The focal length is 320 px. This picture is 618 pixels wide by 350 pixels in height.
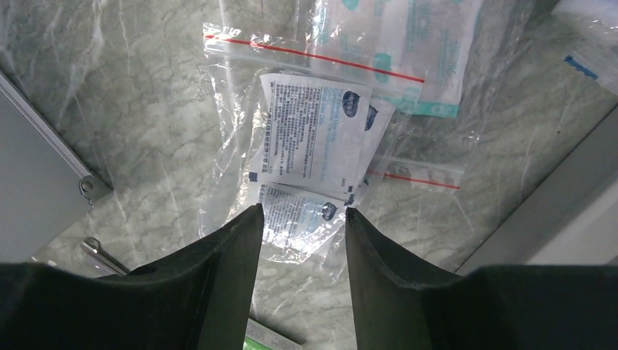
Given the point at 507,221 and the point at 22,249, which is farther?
the point at 507,221

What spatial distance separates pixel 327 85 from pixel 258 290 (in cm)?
14.1

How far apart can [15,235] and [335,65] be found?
0.491 feet

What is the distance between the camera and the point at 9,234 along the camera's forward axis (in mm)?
127

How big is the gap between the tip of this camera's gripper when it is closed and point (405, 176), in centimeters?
5.5

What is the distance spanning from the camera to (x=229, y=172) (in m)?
0.17

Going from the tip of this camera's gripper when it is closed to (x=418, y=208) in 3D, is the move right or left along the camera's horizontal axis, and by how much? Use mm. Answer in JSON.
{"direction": "right", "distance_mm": 61}

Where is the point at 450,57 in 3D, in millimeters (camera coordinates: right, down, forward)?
(55, -47, 127)

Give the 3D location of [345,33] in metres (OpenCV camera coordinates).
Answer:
(0.012, -0.056, 0.127)

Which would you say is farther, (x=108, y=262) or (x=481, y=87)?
(x=108, y=262)

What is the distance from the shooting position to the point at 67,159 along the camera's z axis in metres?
0.16

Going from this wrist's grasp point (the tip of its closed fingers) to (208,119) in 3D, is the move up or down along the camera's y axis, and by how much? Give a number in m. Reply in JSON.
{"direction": "up", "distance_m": 0.045}

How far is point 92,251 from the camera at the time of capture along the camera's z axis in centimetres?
20.1

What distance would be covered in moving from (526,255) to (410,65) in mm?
96

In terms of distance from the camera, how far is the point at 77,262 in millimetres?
210

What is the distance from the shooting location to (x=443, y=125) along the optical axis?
14.4 cm

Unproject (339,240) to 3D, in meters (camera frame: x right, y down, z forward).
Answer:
(0.014, 0.038, 0.181)

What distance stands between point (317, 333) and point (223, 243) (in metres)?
0.16

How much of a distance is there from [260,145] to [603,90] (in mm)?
149

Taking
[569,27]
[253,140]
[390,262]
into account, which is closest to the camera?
[390,262]

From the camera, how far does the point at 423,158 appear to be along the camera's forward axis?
0.501 ft

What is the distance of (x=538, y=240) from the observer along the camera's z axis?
13.4cm

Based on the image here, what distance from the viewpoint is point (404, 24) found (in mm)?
122

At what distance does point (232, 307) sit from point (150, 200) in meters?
0.12

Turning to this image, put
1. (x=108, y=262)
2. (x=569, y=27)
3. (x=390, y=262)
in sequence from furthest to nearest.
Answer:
(x=108, y=262) > (x=569, y=27) > (x=390, y=262)

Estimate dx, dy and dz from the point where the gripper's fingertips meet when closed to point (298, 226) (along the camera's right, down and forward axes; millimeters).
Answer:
(-3, 9, 18)
